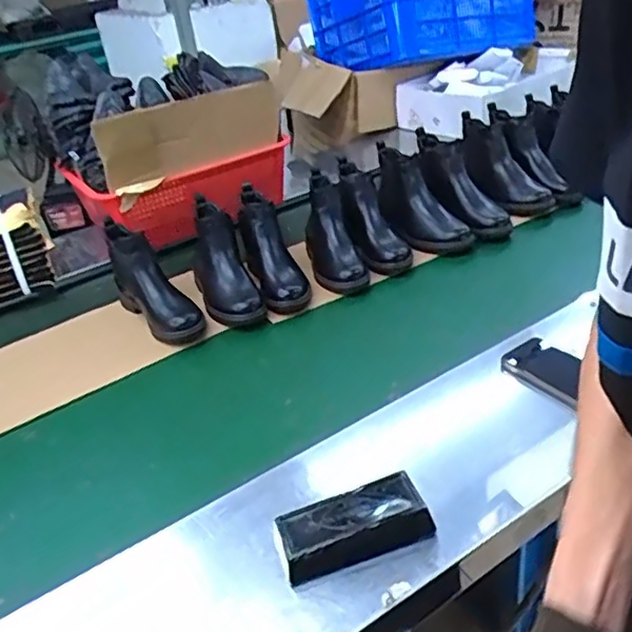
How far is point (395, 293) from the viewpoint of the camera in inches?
45.25

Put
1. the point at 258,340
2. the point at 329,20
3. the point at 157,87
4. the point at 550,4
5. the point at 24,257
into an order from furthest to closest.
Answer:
1. the point at 550,4
2. the point at 329,20
3. the point at 157,87
4. the point at 24,257
5. the point at 258,340

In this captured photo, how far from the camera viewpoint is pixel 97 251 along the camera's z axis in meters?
1.47

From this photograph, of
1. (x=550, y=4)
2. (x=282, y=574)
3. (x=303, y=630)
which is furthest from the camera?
(x=550, y=4)

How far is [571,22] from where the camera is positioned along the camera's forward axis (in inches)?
80.04

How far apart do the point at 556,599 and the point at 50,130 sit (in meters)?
1.18

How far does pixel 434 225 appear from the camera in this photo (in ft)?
4.04

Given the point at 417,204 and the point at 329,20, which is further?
the point at 329,20

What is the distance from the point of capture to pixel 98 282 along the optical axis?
4.205ft

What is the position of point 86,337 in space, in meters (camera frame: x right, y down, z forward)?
(-0.433, 0.041, 1.212)

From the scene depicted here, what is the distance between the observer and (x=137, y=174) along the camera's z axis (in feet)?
3.85

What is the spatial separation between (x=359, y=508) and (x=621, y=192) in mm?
442

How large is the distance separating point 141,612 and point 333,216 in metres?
0.75

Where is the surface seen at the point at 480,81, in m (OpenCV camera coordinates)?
(0.436, -0.620, 1.695)

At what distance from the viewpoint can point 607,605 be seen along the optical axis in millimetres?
408

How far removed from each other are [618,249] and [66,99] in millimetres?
1139

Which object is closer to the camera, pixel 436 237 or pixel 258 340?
pixel 258 340

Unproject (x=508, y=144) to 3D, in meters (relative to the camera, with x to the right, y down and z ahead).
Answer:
(0.395, -0.352, 1.317)

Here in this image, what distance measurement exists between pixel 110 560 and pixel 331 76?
133.7 cm

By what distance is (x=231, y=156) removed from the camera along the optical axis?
1261 mm

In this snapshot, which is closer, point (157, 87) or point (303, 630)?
point (303, 630)

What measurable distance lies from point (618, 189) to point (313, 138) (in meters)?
1.62

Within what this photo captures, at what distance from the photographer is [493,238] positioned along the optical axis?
124.1cm
